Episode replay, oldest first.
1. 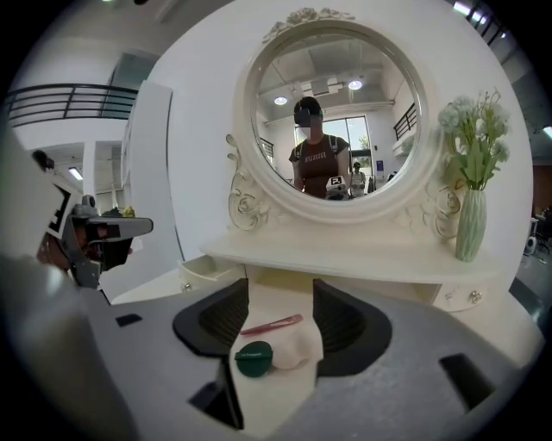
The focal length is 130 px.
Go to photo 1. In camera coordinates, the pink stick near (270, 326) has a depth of 0.172 metres.
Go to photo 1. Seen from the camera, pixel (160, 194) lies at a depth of 0.668 metres.
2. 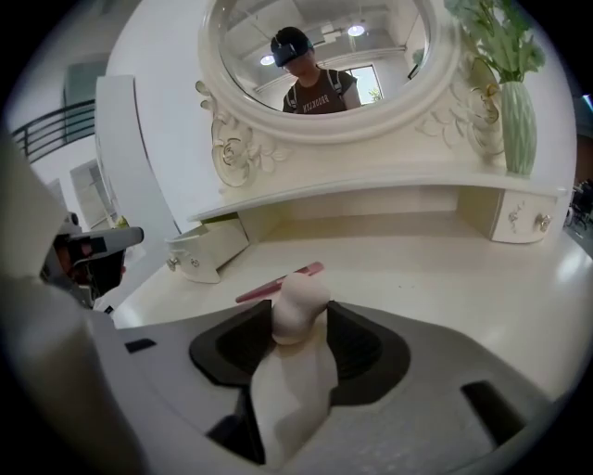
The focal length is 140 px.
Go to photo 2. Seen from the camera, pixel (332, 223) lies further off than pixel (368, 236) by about 0.060 metres.
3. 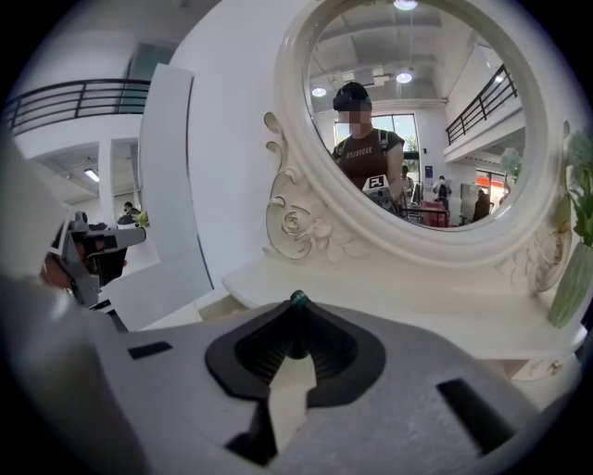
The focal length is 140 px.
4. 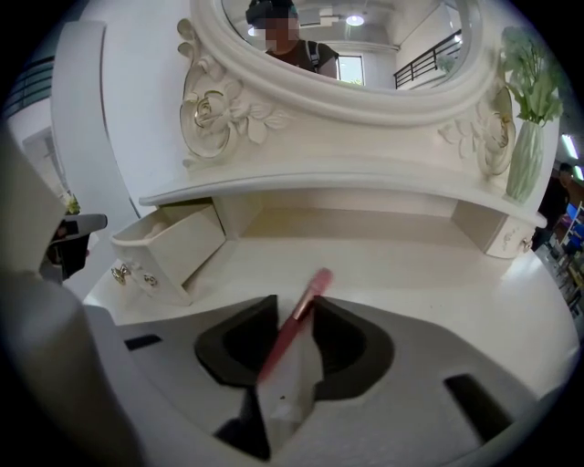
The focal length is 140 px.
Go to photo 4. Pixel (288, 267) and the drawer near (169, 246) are 0.118 metres apart.
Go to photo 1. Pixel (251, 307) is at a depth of 0.222 metres.
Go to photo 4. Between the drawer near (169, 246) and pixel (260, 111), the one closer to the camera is the drawer near (169, 246).
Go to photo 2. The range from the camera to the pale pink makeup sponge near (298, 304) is 0.092 metres.
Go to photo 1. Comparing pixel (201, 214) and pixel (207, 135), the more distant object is pixel (201, 214).
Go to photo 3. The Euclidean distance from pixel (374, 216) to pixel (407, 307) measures 0.141 metres.
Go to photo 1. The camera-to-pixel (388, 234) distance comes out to 0.229 metres.
